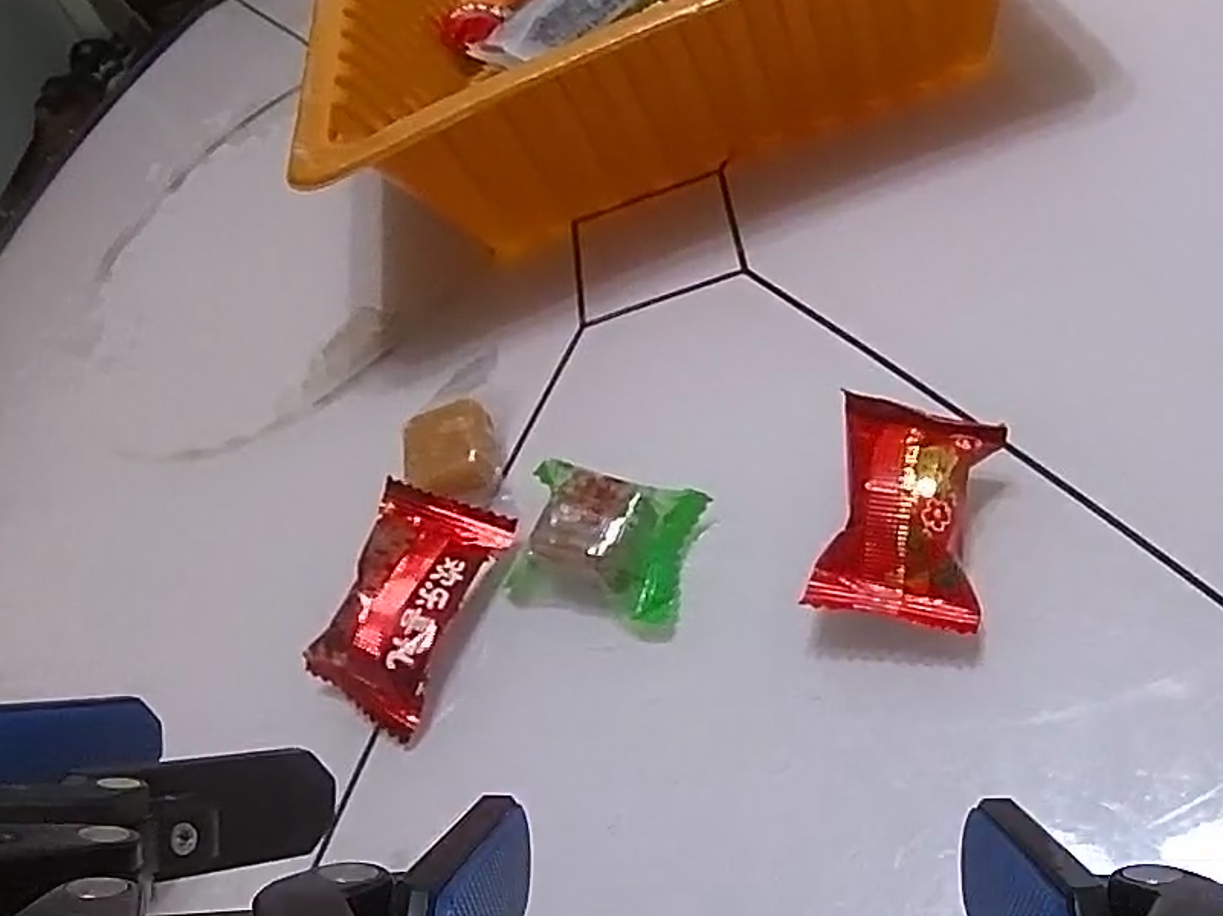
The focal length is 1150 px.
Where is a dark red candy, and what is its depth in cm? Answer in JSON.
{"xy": [409, 597], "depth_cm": 24.2}
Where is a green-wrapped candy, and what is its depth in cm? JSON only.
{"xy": [611, 535], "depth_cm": 23.4}
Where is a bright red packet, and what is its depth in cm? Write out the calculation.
Position in the image: (904, 510)
Edges: (890, 618), (932, 413)
Size in pixels = √((932 − 890)² + (618 − 413)²) = 209 px
True size ≈ 4.1 cm
Distance = focal length × true size ÷ size in pixels = 1150 × 4.1 ÷ 209 = 22.6 cm
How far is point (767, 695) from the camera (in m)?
0.224
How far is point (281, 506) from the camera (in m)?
0.297
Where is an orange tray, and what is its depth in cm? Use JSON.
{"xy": [872, 9], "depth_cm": 27.2}
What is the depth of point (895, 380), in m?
0.256
